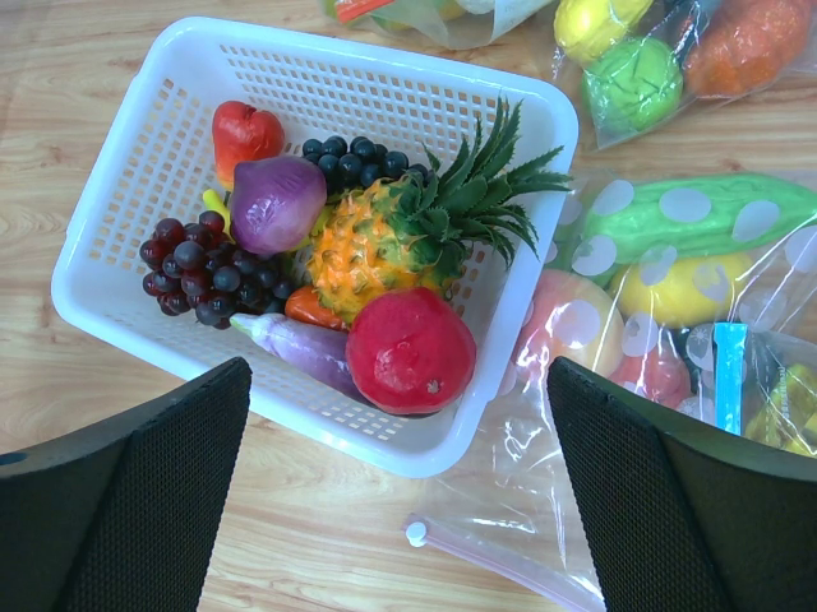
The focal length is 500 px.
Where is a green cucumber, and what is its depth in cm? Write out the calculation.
Position in the image: (689, 217)
Edge pixels: (696, 179), (703, 255)
Span in pixels = √((703 − 696)² + (255 − 179)²) = 76 px
Real span ≈ 4.4 cm
Distance from the camera = focal length × real span ÷ span in pixels = 500 × 4.4 ÷ 76 = 28.9 cm
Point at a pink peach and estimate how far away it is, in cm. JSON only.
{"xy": [568, 319], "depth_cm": 28.1}
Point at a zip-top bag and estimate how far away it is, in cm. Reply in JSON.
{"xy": [543, 446], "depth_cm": 37.2}
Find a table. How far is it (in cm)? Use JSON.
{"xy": [319, 561], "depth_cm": 40.0}
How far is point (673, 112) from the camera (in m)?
0.352
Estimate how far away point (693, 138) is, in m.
0.383
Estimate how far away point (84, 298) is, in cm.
38.6
